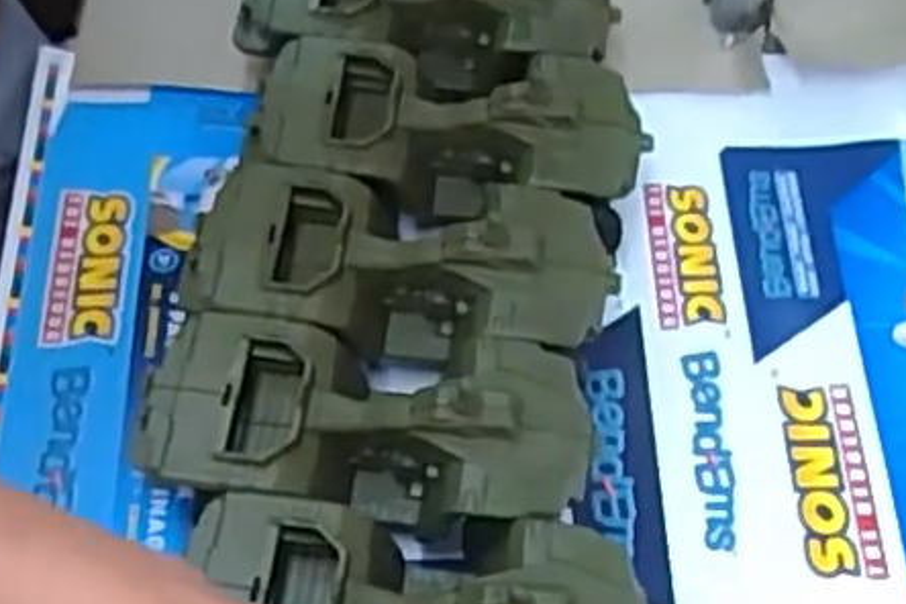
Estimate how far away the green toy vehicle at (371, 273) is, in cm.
58.3
